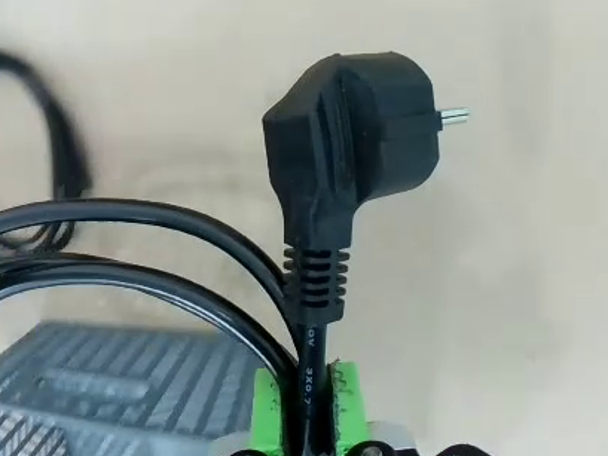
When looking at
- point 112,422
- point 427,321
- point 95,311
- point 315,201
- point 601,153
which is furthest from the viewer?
point 95,311

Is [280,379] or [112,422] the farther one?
[112,422]

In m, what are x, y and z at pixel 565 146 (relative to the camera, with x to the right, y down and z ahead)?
(0.167, -0.053, 0.313)

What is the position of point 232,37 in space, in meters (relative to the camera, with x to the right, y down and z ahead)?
(-0.044, -0.116, 0.313)

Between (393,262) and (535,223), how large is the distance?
0.327 feet

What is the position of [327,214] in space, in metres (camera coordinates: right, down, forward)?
(0.005, -0.003, 0.117)

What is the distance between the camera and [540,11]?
11.26 inches

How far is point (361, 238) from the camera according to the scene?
35.1 centimetres

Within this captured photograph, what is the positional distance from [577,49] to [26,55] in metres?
0.365

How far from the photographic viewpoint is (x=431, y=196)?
335 millimetres

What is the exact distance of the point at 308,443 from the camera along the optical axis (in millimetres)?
137

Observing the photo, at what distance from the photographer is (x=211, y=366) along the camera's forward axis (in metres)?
0.344

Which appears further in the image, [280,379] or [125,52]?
[125,52]

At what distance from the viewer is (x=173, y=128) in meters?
0.337

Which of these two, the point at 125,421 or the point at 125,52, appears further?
the point at 125,52

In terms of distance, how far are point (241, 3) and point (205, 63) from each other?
0.043 meters

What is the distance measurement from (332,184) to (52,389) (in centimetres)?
28.1

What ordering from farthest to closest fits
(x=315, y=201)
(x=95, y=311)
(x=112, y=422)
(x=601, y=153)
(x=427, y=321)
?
(x=95, y=311), (x=427, y=321), (x=601, y=153), (x=112, y=422), (x=315, y=201)

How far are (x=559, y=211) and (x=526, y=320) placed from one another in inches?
3.28

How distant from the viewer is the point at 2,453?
35.3cm

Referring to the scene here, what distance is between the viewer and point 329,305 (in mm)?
125

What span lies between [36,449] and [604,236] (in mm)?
481

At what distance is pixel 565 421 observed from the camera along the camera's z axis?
15.30 inches
